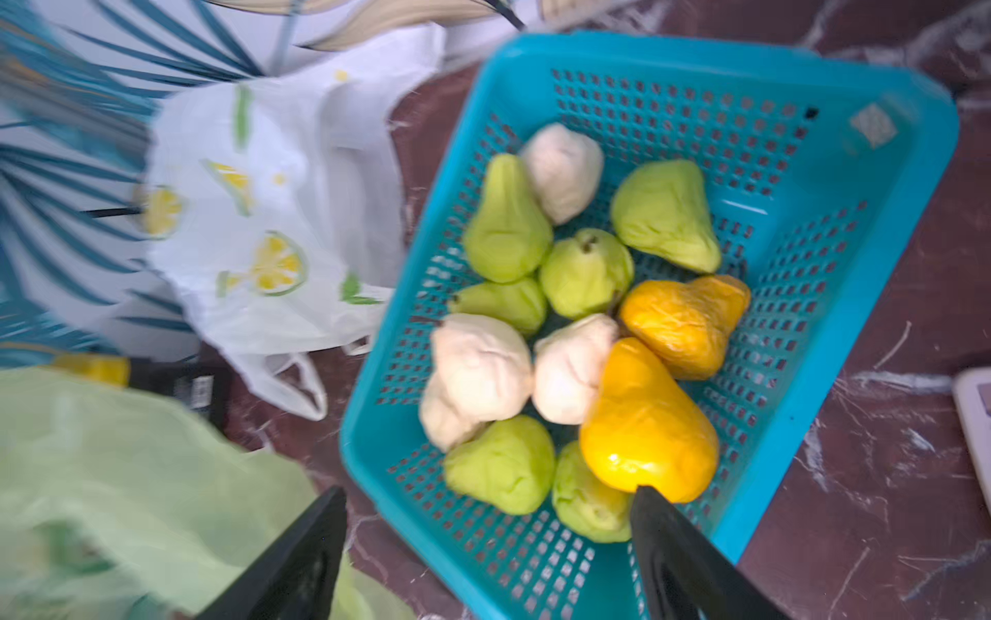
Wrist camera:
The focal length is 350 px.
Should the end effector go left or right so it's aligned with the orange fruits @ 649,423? right
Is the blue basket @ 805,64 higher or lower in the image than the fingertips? higher
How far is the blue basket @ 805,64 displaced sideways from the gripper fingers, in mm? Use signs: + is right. 164
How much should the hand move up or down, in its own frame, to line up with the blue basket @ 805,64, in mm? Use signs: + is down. -112
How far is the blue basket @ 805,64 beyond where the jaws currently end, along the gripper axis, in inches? 6.0
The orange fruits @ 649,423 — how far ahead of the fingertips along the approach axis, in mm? 83
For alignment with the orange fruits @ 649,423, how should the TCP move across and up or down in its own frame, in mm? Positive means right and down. 89, 53
